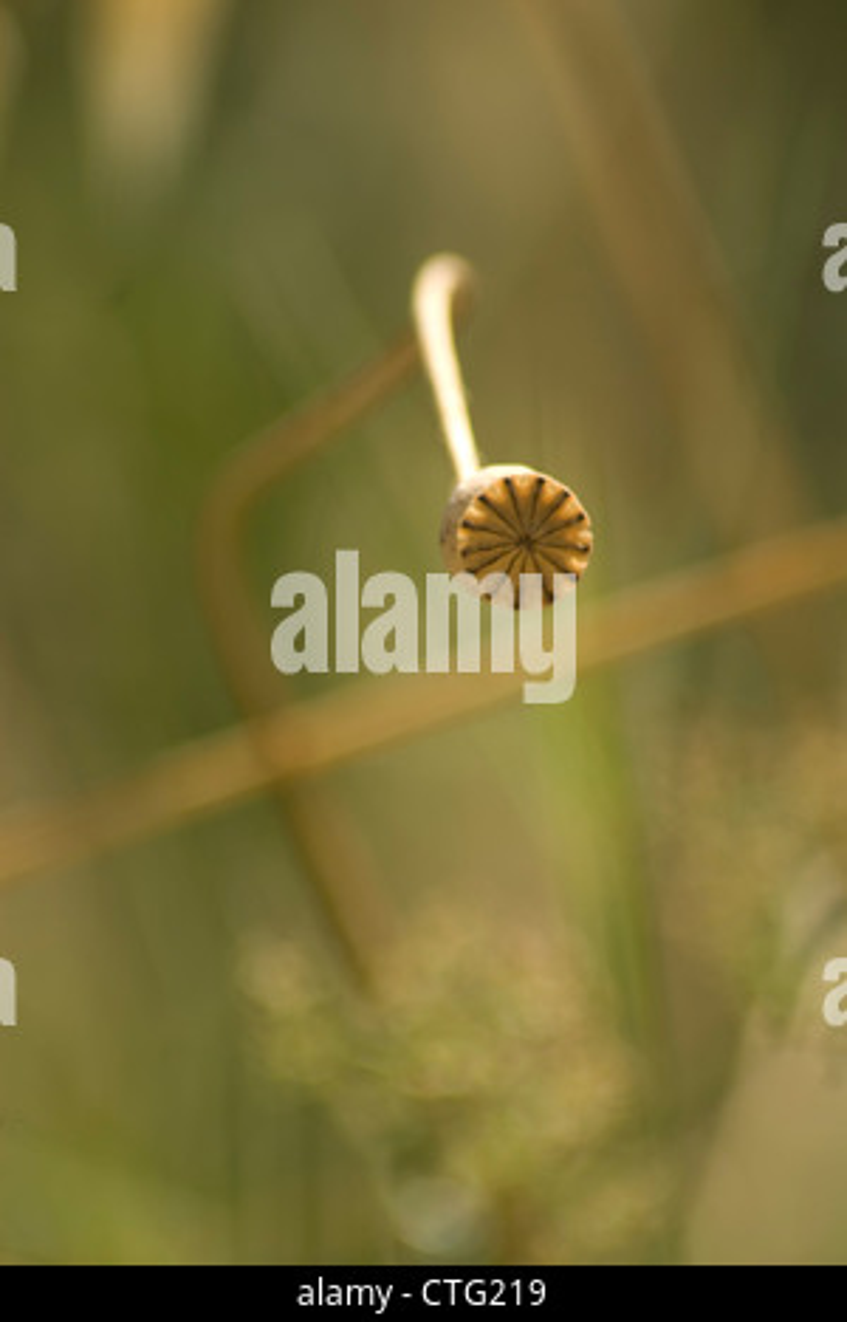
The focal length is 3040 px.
the curved stem at pixel 441,351 depth estimate - 16.8 cm
the curved stem at pixel 441,351 real width - 0.2 cm
distance from the ribbed seed capsule at pixel 515,529 to the curved stem at pixel 441,351 - 1.7 cm
